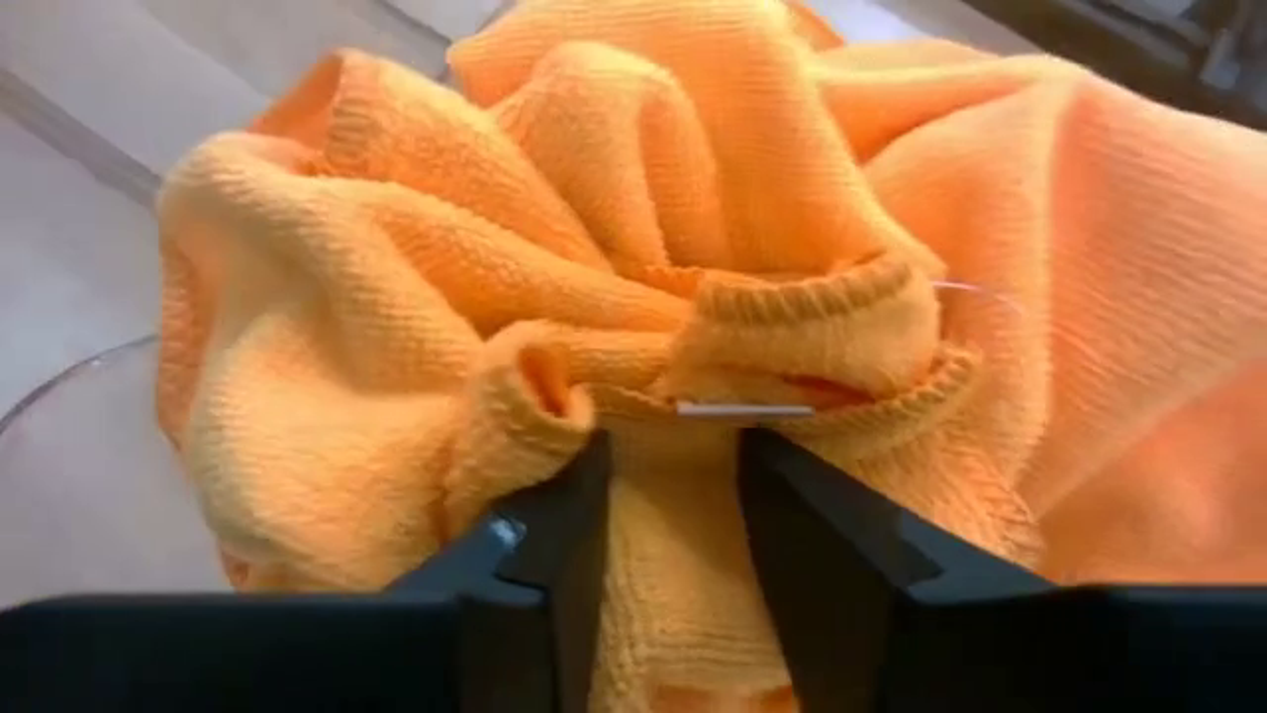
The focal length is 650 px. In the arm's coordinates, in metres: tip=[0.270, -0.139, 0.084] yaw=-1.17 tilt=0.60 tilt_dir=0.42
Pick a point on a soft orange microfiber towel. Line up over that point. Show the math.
Soft orange microfiber towel: at (583, 244)
Going straight down, the gripper lands at: (692, 461)
Offset right in the picture: about -0.017 m
Offset up in the picture: about 0.033 m
Picture right, in the arm's axes = (cos(yaw), sin(yaw)) = (cos(-1.17), sin(-1.17)) = (0.390, -0.921)
Picture up, in the arm's axes = (-sin(yaw), cos(yaw)) = (0.921, 0.390)
Move = offset right * picture right + offset up * picture up = -0.017 * (0.390, -0.921) + 0.033 * (0.921, 0.390) = (0.024, 0.029) m
Target = tip + move = (0.270, -0.139) + (0.024, 0.029) = (0.294, -0.110) m
Distance to move = sqrt(0.024^2 + 0.029^2) = 0.038 m
Lined up before moving (within 0.02 m)? 0.038 >= 0.02, so no
